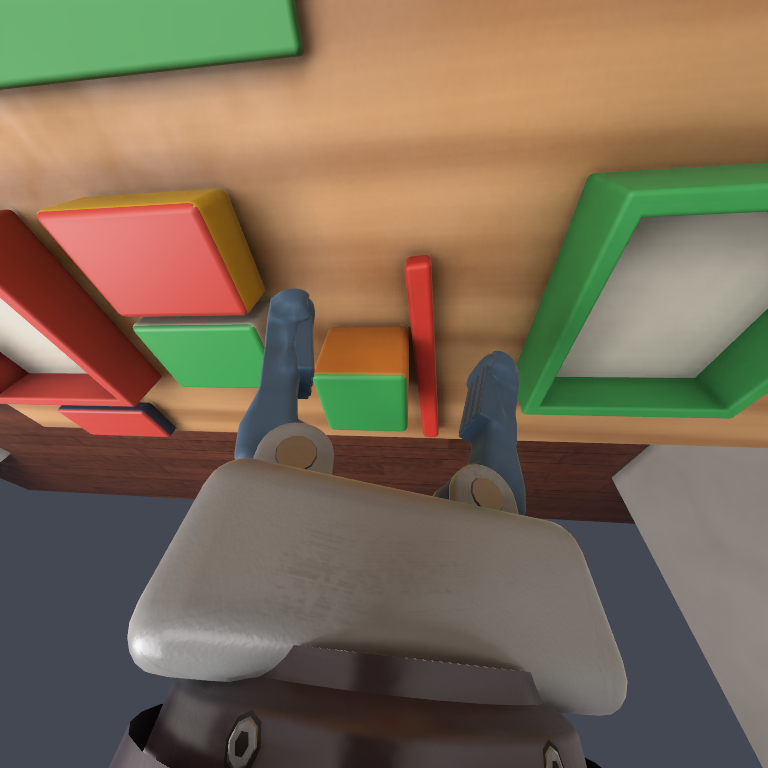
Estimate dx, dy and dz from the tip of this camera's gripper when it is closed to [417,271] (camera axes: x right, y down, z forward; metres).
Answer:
(0.011, -0.040, 0.022)

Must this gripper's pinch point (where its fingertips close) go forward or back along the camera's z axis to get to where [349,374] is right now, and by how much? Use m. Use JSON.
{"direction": "forward", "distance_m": 0.032}

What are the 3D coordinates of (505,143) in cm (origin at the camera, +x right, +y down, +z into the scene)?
(5.1, -10.1, 11.5)

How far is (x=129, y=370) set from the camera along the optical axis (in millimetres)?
211

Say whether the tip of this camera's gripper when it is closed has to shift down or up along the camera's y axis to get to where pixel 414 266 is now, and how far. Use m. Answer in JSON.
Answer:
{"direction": "up", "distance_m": 0.042}

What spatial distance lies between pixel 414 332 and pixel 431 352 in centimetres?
1.9

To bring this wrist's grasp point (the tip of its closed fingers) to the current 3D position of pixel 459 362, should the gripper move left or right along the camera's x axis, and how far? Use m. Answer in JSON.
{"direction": "right", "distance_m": 0.050}

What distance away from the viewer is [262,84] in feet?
0.355

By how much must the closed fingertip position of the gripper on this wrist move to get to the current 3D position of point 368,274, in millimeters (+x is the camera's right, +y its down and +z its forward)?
(-15, -45, 39)

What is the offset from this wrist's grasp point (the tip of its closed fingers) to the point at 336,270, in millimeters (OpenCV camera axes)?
(-34, -47, 39)

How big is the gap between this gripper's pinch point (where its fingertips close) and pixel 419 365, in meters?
0.071

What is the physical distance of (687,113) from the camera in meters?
0.105

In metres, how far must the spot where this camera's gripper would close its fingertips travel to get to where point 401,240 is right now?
0.062

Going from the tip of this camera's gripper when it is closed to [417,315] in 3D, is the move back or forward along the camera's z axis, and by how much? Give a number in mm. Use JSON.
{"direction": "forward", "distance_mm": 40}

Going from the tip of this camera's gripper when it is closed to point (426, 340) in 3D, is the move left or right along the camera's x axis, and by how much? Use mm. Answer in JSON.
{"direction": "right", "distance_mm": 21}

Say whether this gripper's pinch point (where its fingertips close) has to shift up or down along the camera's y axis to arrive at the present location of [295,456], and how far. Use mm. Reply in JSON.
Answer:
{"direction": "down", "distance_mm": 36}

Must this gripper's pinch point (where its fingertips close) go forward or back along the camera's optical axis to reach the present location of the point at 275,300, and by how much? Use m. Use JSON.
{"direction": "back", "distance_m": 0.022}

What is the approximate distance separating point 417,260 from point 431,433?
15.3 centimetres

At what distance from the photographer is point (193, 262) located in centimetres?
13.2
